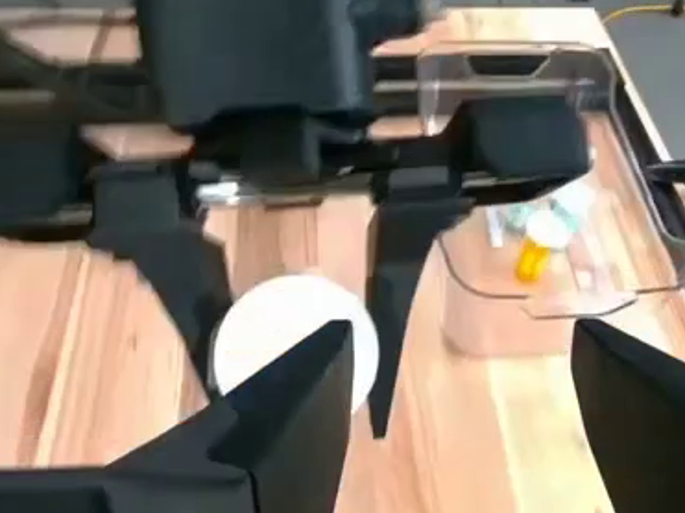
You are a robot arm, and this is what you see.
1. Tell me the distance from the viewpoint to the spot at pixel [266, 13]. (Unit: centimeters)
14.1 cm
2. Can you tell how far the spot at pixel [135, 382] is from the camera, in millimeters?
442 mm
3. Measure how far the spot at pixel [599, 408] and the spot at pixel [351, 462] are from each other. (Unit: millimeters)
337 mm
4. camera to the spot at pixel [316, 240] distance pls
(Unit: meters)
0.509 m
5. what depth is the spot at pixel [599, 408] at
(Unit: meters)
0.089 m
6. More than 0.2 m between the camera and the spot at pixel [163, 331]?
yep
